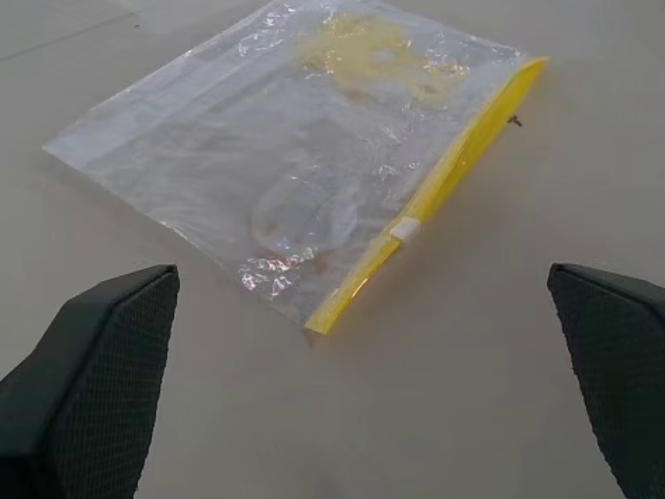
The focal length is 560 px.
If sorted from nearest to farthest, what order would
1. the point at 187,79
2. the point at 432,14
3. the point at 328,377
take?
1. the point at 328,377
2. the point at 187,79
3. the point at 432,14

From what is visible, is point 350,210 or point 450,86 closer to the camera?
point 350,210

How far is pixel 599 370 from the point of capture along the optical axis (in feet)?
0.289

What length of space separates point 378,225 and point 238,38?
5.93 inches

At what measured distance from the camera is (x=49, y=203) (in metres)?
0.219

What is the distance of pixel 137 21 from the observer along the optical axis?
0.308m

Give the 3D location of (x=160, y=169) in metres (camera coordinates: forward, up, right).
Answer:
(0.235, 0.034, -0.074)

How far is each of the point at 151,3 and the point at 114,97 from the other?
3.65 inches

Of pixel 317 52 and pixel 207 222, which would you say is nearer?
pixel 207 222

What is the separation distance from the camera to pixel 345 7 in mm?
332

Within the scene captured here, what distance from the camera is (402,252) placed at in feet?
0.708

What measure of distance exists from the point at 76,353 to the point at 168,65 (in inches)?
9.80

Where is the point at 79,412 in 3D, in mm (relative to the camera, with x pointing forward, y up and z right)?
(61, -18, -28)

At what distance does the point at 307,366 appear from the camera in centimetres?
17.7

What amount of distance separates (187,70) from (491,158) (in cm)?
15.8

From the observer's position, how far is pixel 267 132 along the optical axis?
256 millimetres

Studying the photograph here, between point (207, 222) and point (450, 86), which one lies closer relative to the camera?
point (207, 222)

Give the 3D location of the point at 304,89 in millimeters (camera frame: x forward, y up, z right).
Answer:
(279, 81, -14)

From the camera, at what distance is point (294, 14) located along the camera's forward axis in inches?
12.72

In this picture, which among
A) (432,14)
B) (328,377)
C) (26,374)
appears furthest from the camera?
(432,14)

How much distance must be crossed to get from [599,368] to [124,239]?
0.569 feet

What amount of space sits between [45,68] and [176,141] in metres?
0.094

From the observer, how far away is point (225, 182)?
0.768ft
